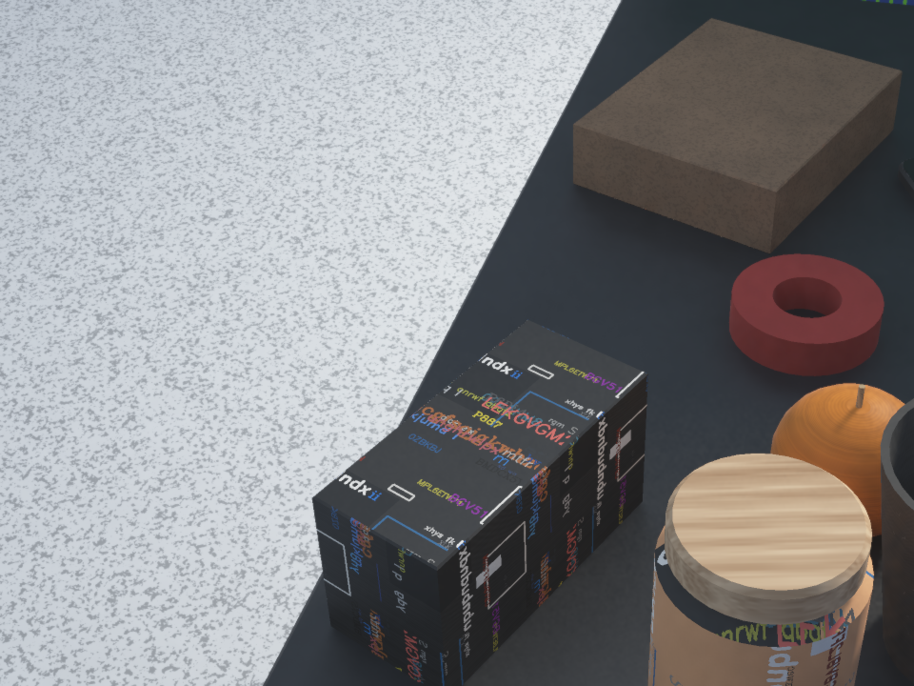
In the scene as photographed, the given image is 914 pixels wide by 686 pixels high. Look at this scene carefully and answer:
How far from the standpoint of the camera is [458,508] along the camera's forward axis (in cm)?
52.9

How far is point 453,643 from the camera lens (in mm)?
537

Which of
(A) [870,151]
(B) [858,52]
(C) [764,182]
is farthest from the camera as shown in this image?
(B) [858,52]

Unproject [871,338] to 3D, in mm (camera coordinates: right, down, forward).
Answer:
(191, -2, 686)

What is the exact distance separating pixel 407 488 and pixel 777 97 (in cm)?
37.9

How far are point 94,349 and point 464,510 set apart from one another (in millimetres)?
1362

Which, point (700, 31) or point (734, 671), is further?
point (700, 31)

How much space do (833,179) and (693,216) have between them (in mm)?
83

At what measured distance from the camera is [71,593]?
1505mm

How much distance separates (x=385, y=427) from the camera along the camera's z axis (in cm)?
167.9

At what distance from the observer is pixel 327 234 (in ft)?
6.510

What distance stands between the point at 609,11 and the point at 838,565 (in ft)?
6.900

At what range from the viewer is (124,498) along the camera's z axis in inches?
63.32

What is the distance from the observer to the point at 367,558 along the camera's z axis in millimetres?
534

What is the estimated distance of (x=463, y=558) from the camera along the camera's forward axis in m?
0.519

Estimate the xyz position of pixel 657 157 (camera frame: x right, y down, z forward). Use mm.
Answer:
(104, -96, 773)

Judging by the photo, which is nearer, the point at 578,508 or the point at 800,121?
the point at 578,508

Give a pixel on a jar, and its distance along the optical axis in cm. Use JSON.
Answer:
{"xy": [760, 577], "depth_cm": 44.4}
